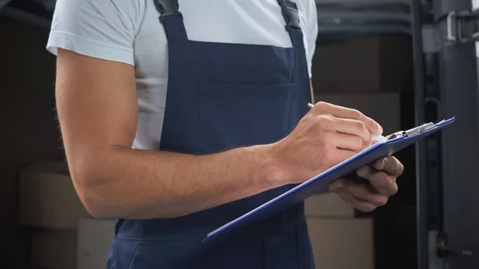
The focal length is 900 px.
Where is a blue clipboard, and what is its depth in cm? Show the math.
Location: (330, 177)
Edges: (203, 239), (454, 117)
Apparent size = √((454 − 203)² + (239 − 117)²) = 279 px
True size ≈ 31.9 cm
Distance = focal length × true size / apparent size = 900 × 31.9 / 279 = 102.9 cm
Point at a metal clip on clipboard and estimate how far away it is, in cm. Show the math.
Location: (418, 129)
Edges: (402, 134), (434, 124)
Apparent size = √((434 − 402)² + (134 − 124)²) = 34 px
True size ≈ 4.0 cm
Distance = focal length × true size / apparent size = 900 × 4.0 / 34 = 105.9 cm
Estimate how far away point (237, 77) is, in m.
1.228
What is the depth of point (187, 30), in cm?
120.1
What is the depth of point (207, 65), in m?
1.201
